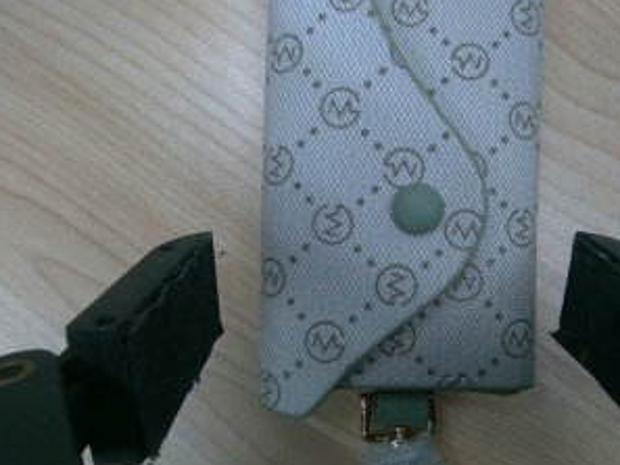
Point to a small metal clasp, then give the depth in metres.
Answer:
(395, 415), 0.108 metres

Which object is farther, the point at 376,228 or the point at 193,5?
the point at 193,5

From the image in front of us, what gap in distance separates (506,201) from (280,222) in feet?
0.162

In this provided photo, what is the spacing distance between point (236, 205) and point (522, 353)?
78mm

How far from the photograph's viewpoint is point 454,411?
117mm

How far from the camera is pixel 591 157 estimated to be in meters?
0.113

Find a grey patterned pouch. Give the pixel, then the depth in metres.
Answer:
(401, 186), 0.092 metres

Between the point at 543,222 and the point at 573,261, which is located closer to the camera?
the point at 573,261

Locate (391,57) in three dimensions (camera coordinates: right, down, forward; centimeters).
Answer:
(1.7, -3.6, 9.1)

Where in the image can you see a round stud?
(416, 209)

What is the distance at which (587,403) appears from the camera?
0.372ft

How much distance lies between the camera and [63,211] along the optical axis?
12.5 centimetres

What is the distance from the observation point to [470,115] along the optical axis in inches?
3.80

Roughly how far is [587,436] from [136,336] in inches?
4.55

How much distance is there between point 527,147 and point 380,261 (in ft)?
0.140

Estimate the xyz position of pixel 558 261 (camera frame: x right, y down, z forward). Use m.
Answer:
(0.066, 0.008, 0.114)

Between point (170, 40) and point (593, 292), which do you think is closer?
point (593, 292)

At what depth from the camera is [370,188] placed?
0.093 m

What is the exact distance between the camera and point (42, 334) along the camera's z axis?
126 millimetres

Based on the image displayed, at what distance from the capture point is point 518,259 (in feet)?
0.316
